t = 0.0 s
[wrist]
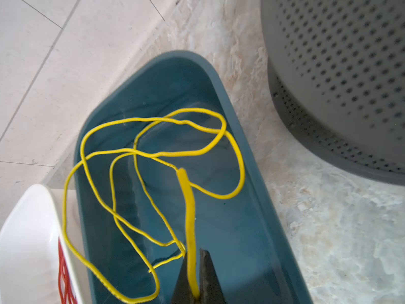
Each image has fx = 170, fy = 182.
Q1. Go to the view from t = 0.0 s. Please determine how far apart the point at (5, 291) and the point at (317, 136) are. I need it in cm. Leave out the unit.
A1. 40.8

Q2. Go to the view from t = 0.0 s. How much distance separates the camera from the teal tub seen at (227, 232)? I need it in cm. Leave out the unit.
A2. 16.1

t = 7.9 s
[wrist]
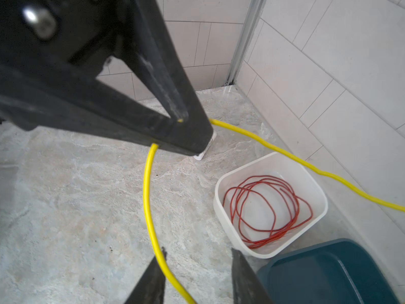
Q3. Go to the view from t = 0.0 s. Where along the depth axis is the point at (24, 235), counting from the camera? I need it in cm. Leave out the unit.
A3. 24.2

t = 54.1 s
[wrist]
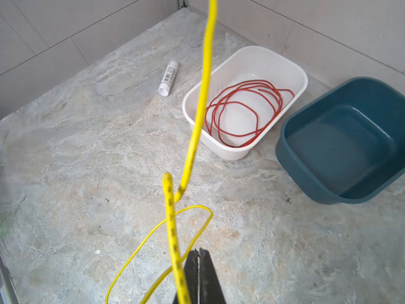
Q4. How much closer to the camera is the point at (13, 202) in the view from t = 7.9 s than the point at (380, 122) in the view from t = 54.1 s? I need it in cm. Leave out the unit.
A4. 5.2

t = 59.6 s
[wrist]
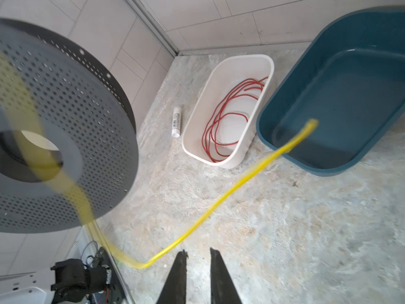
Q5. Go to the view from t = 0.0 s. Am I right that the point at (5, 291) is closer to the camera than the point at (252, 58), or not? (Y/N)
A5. N

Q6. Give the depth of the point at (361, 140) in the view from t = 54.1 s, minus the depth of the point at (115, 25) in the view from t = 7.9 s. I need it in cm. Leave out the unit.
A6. 28.0

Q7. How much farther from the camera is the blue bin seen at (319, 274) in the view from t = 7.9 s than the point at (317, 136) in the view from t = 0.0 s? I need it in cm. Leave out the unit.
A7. 20.6

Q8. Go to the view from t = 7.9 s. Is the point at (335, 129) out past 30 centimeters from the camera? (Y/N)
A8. Y

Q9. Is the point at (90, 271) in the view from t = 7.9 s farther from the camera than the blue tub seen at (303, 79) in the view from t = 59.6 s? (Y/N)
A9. N

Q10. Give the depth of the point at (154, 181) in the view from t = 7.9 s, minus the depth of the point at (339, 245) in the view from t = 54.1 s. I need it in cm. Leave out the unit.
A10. 11.1

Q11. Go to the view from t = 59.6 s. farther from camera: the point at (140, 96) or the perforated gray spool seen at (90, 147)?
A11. point at (140, 96)

